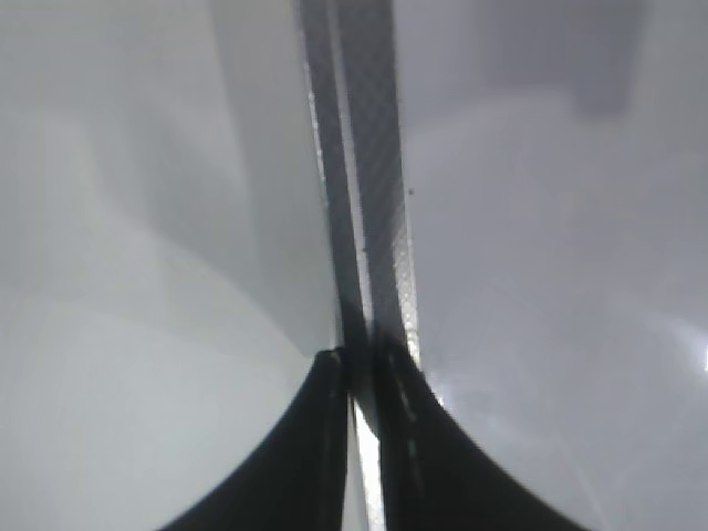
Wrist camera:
**Depth to the surface at (54, 186), please. (in centimeters)**
11.6 centimeters

**If I'm looking through this camera, how far away is the surface at (675, 138)? (in centimeters)**
11.1 centimeters

**Give me the depth of the surface at (482, 61). (in centimeters)**
10.2 centimeters

**Distance from the surface at (54, 186) to the surface at (221, 222)? (in centimeters)**
3.5 centimeters

**closest to cam between the surface at (617, 83) and the surface at (254, 435)?**
The surface at (617, 83)

**Work out how far the surface at (287, 90) is from the surface at (482, 61). (in centimeters)**
3.7 centimeters

